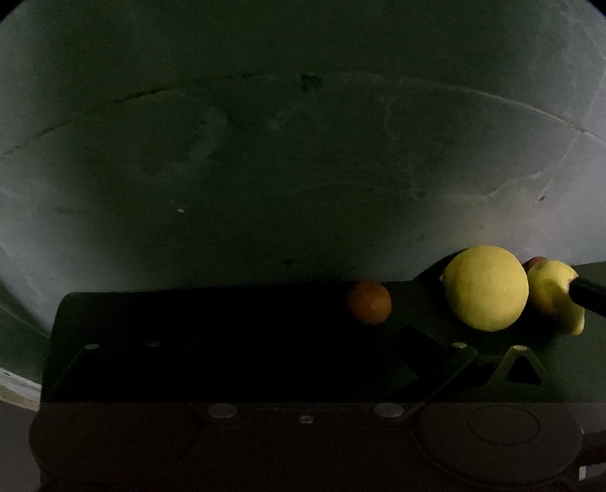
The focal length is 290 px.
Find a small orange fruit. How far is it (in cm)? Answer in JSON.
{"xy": [369, 302], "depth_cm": 15.6}
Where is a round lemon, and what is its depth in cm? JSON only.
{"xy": [486, 288], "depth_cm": 13.6}
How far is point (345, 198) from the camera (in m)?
0.142
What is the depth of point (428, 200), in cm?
14.2
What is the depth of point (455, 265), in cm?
15.4
